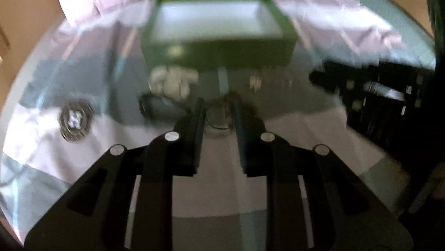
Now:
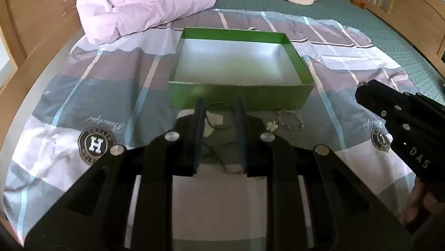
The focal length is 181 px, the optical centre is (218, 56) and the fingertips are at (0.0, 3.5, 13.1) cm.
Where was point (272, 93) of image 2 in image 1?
[254, 49]
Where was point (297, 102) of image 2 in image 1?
[281, 57]
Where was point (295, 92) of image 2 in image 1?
[279, 47]
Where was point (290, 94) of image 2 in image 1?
[274, 49]
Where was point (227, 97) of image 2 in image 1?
[207, 56]
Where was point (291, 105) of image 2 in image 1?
[275, 61]
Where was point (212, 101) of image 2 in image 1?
[188, 59]
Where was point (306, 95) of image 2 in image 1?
[291, 50]
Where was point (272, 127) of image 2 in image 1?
[255, 84]
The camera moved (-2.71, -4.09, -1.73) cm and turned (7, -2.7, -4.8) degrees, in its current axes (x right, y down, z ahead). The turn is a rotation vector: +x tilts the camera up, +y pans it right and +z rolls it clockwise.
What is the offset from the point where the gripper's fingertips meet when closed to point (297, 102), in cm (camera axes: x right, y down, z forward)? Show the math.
Same point in image 1: (281, 57)
Lens distortion: too large to triangulate
Depth: about 33.1 cm
Right of the camera: about 15.8 cm
Down from the camera: about 9.1 cm
From the fingertips = (right, down, depth) - fingertips = (15.8, 9.1, 33.1) - (0.0, 3.5, 13.1) = (15.8, 5.6, 20.0) cm
Between the fingers? no
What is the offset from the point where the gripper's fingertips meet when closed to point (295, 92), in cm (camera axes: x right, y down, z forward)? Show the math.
Same point in image 1: (279, 47)
Lens distortion: too large to triangulate
Depth: about 31.3 cm
Right of the camera: about 14.4 cm
Down from the camera: about 6.8 cm
From the fingertips = (right, down, depth) - fingertips = (14.4, 6.8, 31.3) - (0.0, 3.5, 13.1) = (14.4, 3.3, 18.2) cm
Between the fingers? no
